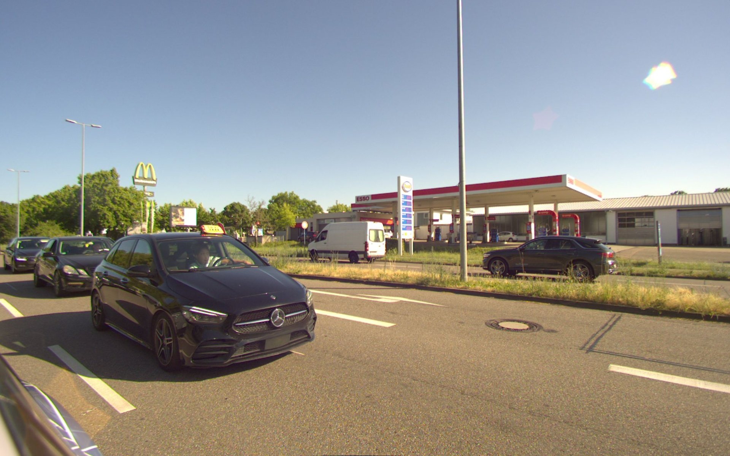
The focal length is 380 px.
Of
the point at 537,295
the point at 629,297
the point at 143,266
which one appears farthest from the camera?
the point at 537,295

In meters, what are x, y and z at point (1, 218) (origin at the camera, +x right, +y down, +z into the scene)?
(-49.82, -1.09, 52.83)

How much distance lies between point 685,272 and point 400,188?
62.2 ft

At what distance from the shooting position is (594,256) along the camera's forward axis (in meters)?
13.0

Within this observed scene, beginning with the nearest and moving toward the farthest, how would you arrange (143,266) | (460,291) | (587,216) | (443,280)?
(143,266)
(460,291)
(443,280)
(587,216)

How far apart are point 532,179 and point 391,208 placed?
21082 millimetres

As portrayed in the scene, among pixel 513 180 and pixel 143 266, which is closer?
pixel 143 266

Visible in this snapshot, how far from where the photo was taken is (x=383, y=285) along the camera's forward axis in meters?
10.5

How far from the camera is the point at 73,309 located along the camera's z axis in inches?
308

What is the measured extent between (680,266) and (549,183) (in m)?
13.5

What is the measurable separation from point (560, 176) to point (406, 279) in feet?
85.5

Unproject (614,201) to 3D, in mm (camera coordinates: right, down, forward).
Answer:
(35932, -3412, 53491)

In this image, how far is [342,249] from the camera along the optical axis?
24381 millimetres

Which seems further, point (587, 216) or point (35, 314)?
point (587, 216)

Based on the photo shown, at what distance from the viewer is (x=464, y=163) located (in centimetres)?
985

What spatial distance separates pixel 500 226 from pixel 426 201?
798 inches

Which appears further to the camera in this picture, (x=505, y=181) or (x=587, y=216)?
(x=587, y=216)

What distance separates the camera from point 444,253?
33.8 metres

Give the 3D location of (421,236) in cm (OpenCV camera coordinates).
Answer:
(1095, 168, 6695)

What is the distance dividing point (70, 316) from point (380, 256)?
16.7 meters

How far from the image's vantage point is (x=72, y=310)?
7.73m

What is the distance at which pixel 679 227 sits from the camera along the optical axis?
145 ft

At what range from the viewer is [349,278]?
1156 cm
